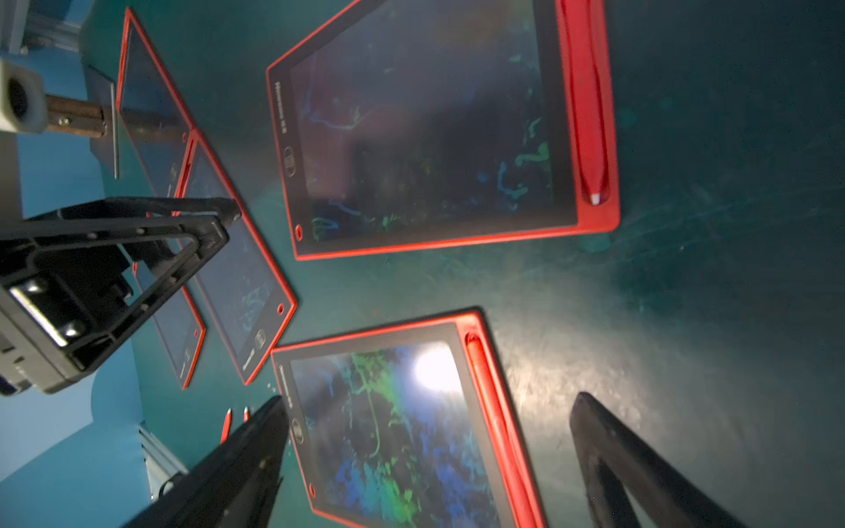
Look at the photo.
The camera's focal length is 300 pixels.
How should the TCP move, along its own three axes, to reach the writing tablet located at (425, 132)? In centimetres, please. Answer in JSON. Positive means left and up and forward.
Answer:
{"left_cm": 0.4, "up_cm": 6.9, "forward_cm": 11.6}
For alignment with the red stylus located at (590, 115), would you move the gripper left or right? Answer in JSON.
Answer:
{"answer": "right"}
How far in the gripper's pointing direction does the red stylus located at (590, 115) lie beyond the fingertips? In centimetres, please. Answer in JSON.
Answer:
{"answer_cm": 7.3}
